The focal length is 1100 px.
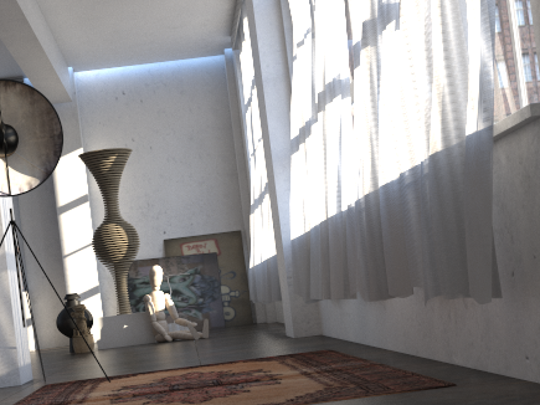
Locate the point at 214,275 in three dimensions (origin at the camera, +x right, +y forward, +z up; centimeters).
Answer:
(-82, 1601, -106)

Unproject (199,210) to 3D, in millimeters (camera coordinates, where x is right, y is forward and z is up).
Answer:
(-1048, 16216, -122)

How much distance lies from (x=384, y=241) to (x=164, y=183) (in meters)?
11.6

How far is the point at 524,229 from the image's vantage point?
363 cm

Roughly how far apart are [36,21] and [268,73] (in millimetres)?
3733

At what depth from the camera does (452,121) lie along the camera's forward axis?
3.71 metres

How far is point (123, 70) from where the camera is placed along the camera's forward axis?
16334 millimetres

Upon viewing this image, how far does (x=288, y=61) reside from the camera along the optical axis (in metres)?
9.47

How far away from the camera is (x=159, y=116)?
16.3 meters

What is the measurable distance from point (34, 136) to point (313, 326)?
3.43 meters

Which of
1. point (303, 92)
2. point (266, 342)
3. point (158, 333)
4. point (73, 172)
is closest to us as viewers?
point (303, 92)

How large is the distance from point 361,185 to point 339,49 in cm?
142

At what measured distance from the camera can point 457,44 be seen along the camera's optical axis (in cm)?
374

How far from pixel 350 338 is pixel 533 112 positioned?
4.53 metres

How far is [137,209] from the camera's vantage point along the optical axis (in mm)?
16147

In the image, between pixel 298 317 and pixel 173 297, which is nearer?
pixel 298 317

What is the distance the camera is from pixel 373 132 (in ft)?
16.7

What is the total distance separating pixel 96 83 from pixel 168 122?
1.21m

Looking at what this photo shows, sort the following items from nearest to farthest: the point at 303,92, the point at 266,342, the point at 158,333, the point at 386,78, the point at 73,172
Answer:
the point at 386,78 → the point at 303,92 → the point at 266,342 → the point at 158,333 → the point at 73,172

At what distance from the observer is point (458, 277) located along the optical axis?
12.0 ft

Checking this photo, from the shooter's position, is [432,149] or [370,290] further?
[370,290]

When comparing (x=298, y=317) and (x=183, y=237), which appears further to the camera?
(x=183, y=237)

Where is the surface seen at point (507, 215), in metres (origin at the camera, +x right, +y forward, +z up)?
(0.80, 3.80, -0.05)
